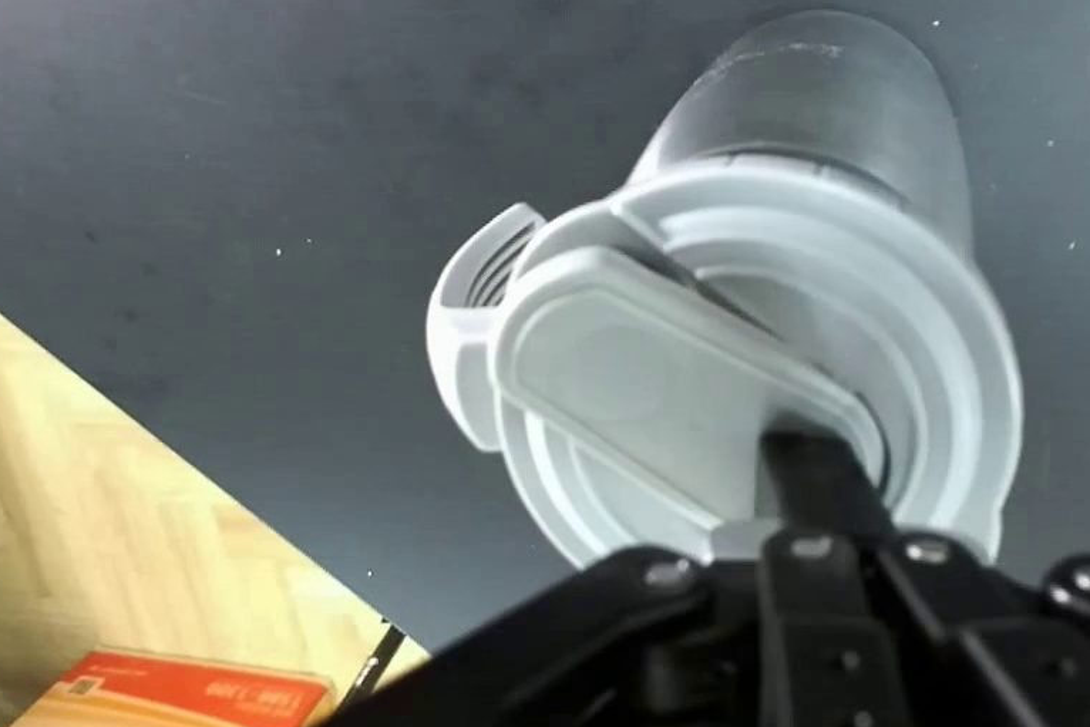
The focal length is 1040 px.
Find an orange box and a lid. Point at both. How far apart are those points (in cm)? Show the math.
Orange box: at (152, 714), depth ≈ 150.4 cm
Lid: at (734, 302), depth ≈ 17.3 cm
Offset across the image ≈ 84.5 cm
Depth offset = 150.4 − 17.3 = 133.1 cm
Distance = √(offset across the image² + depth offset²) = √(84.5² + 133.1²) = 157.7 cm
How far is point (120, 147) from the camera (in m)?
0.448
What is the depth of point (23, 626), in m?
1.684
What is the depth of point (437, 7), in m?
0.395
